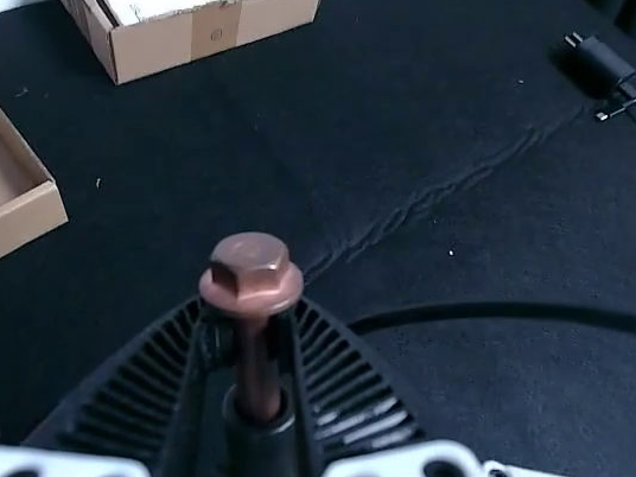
**From the spot at [568, 77], how far is the copper bolt at [250, 272], in m?**
approximately 0.45 metres

**Answer this for the image: the spot at [541, 38] closer to the camera than the copper bolt at [250, 272]? (yes/no)**
no

**For this photo, is the spot at [65, 216] or the spot at [568, 77] closer to the camera?**
the spot at [65, 216]

**Give an estimate of the distance between the spot at [256, 107] and the spot at [65, 216]. I need it in m.**
approximately 0.14 metres

**0.53 metres: is the spot at [179, 265] farther than that from the camera? (yes/no)**
no

**Estimate, in the real 3D scene, the distance from the spot at [488, 277] to the spot at [430, 338]. I need it in m.**
approximately 0.06 metres

**depth of the spot at [430, 338]
I need it in m.**
approximately 0.32 metres

**Along the viewing direction, how far away is the spot at [488, 277], in m?**
approximately 0.36 metres

